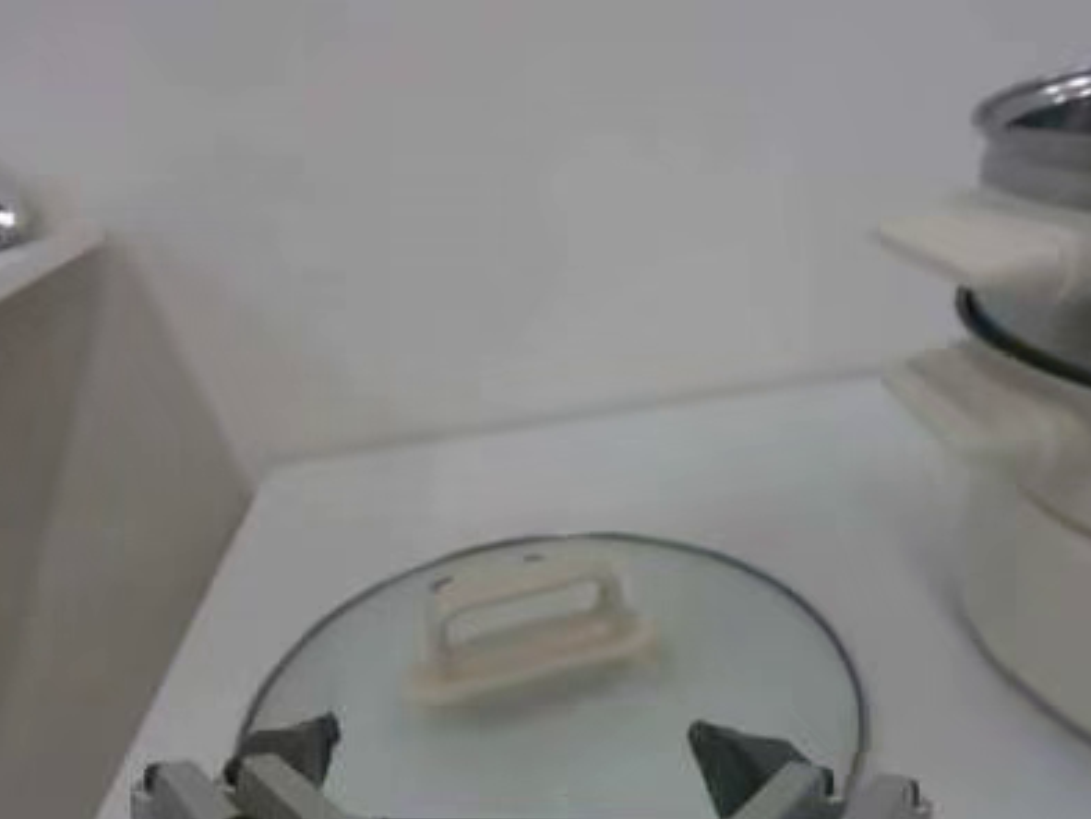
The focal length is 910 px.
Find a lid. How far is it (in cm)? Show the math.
Pixel: (519, 673)
Endpoints: (272, 677), (854, 677)
Size in the image = 854 − 272 = 582 px
Actual size ≈ 28.1 cm
Depth = focal length × actual size ÷ size in the image = 910 × 28.1 ÷ 582 = 43.9 cm
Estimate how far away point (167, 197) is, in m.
0.623
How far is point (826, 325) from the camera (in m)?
0.665
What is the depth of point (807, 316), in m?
0.662
